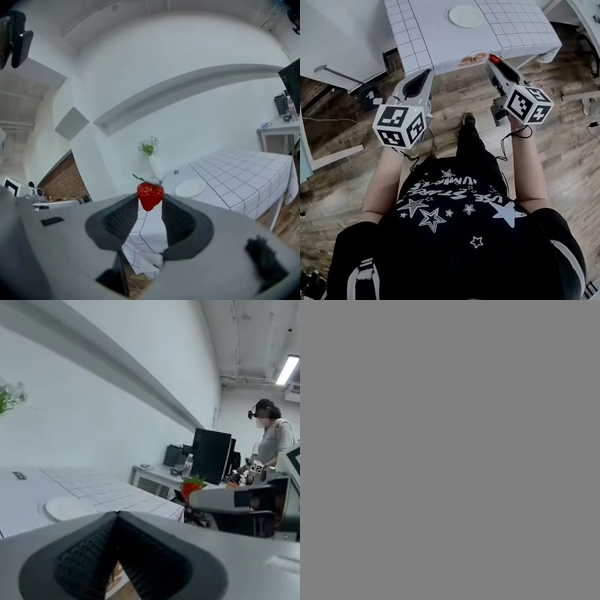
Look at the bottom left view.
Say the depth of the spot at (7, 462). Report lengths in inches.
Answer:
Relative to the camera, the spot at (7, 462) sits at a depth of 19.2 in.
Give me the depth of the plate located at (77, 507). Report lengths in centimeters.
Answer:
Seen from the camera, the plate located at (77, 507) lies at a depth of 48.4 cm.
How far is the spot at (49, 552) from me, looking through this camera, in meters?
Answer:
The depth of the spot at (49, 552) is 0.059 m.
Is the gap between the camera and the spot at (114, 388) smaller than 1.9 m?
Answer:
yep
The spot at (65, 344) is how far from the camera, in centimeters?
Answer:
The camera is separated from the spot at (65, 344) by 53.9 cm.
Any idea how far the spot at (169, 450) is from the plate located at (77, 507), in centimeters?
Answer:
The spot at (169, 450) and the plate located at (77, 507) are 123.8 cm apart.
